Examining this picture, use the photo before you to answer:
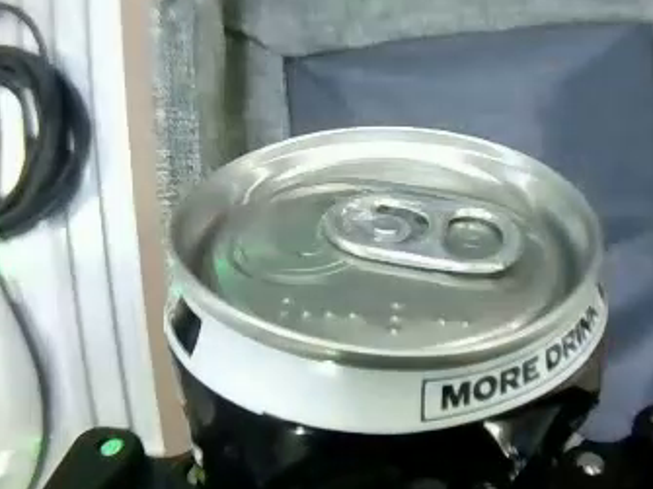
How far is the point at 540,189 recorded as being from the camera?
0.12 metres

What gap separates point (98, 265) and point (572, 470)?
43.7 centimetres

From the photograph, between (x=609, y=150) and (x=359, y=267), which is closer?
(x=359, y=267)

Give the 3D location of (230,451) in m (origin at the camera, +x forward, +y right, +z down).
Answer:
(0.096, -0.014, 0.029)

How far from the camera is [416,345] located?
0.09 m

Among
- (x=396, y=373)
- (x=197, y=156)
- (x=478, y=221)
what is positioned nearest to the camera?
(x=396, y=373)

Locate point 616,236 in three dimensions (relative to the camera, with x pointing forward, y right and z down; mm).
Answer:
(282, 123, -2)

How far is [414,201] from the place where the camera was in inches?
4.52

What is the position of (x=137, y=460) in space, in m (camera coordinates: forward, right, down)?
(0.111, -0.031, 0.036)

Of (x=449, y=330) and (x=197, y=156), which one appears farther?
(x=197, y=156)

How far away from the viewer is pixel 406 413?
8.6cm

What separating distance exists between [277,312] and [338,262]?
0.01 metres

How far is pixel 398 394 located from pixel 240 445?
0.02m

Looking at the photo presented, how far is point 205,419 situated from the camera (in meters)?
0.10

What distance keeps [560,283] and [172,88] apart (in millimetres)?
169

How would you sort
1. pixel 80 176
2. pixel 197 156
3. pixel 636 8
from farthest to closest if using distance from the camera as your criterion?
pixel 80 176, pixel 636 8, pixel 197 156

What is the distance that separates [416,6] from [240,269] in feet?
0.70

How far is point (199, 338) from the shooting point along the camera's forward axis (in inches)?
3.80

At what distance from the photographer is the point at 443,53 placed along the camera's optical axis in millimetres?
287

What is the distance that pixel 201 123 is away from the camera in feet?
0.80

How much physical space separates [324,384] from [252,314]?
0.045ft

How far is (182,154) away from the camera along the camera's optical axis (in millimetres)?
234
